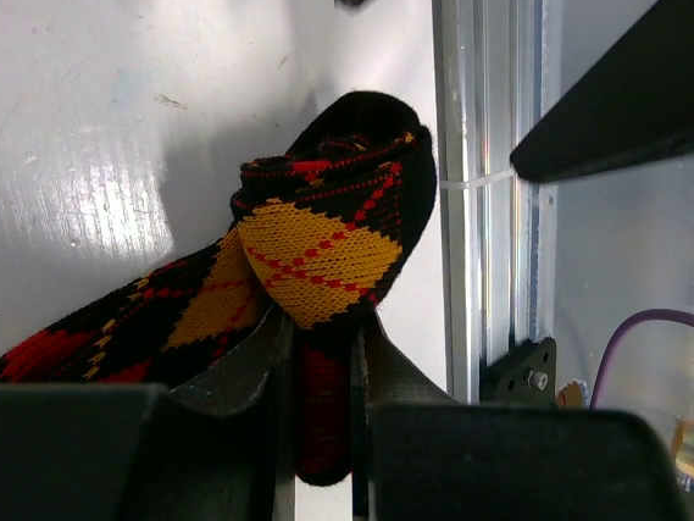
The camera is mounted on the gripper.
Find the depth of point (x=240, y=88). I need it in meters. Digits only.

0.141

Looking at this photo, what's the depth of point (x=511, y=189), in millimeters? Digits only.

248

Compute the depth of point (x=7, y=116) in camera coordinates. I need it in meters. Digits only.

0.105

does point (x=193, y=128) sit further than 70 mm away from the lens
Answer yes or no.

Yes.

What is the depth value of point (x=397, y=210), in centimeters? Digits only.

11.7

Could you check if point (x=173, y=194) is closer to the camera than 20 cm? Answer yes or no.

Yes.

